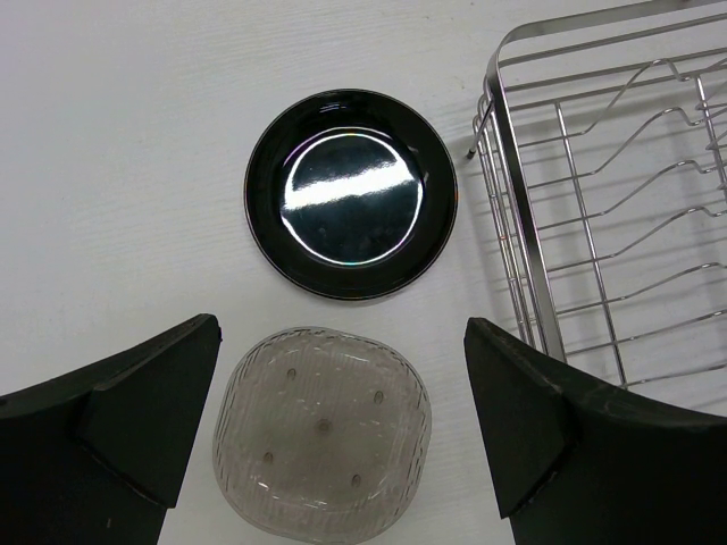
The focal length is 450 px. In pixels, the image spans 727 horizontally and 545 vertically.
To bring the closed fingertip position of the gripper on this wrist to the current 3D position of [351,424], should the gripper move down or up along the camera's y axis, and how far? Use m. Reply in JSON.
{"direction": "down", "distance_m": 0.089}

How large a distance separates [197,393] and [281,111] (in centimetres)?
25.5

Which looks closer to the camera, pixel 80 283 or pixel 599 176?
pixel 80 283

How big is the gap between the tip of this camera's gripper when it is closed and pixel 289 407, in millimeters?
190

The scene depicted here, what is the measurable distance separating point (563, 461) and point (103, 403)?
8.6 centimetres

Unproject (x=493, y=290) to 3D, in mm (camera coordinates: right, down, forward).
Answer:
(104, 10, 335)

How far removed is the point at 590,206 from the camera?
341 millimetres

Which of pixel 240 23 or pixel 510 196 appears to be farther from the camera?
pixel 240 23

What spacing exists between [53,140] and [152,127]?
7.2 centimetres

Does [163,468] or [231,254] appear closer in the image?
[163,468]

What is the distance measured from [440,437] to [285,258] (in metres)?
0.17

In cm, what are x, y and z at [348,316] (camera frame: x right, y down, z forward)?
(-0.5, 2.9, 32.7)

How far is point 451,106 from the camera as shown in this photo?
0.34m

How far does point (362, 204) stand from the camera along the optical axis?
0.32 metres

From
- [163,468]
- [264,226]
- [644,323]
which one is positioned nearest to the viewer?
[163,468]

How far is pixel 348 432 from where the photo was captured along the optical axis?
0.32 meters

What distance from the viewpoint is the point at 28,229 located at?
1.046 feet

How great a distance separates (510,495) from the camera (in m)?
0.11

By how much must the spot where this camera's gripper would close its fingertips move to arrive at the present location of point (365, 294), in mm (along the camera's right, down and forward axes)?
(13, -4, 167)

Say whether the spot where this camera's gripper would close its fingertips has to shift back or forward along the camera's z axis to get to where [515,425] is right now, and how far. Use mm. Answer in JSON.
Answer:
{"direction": "back", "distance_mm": 48}

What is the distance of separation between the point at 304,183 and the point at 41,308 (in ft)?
0.69

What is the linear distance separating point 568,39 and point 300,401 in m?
0.34

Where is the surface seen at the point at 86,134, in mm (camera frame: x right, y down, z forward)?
(-197, -105, 324)

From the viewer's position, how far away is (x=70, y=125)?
324mm

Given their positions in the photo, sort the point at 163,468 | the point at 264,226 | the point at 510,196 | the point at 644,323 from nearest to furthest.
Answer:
the point at 163,468, the point at 510,196, the point at 264,226, the point at 644,323

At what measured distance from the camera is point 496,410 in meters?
0.12

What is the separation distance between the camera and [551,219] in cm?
33.9
